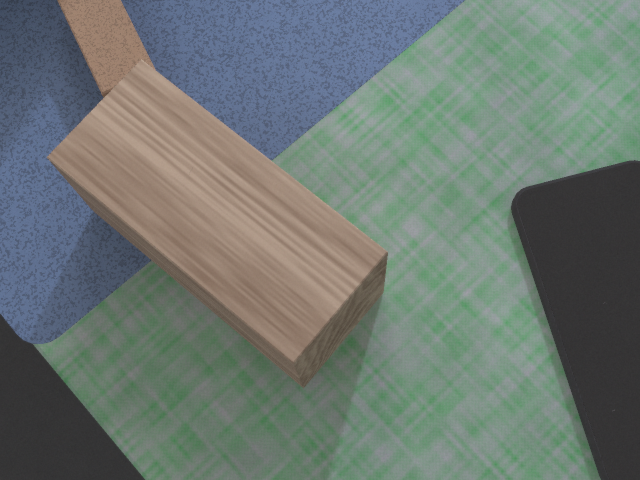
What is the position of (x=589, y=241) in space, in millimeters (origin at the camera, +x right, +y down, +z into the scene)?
(130, 1, 445)

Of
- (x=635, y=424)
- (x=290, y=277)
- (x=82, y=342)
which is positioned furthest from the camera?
(x=82, y=342)

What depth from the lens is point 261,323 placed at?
373mm

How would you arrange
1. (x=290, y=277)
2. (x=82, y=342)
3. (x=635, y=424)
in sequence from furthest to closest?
1. (x=82, y=342)
2. (x=635, y=424)
3. (x=290, y=277)

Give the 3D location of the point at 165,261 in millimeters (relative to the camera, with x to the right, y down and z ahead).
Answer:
(-67, 9, 403)

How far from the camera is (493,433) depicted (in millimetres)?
429

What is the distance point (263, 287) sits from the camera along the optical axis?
377 mm

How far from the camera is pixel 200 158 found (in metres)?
0.40

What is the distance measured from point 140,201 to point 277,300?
0.238 feet

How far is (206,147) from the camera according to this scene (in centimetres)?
39.6

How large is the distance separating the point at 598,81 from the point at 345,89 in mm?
131

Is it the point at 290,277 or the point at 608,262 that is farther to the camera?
the point at 608,262

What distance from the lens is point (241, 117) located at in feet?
1.57

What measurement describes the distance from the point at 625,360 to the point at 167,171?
226 millimetres

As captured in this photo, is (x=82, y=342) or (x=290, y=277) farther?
(x=82, y=342)

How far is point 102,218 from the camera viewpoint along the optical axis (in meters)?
0.46

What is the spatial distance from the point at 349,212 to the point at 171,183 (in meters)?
0.11

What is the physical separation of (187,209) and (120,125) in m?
0.05

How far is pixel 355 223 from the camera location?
461 mm

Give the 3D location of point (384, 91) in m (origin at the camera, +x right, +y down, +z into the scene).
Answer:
(0.034, -0.077, 0.481)

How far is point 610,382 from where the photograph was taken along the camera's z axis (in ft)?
1.40

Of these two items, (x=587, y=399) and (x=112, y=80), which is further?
(x=112, y=80)

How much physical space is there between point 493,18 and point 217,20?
14.7 cm
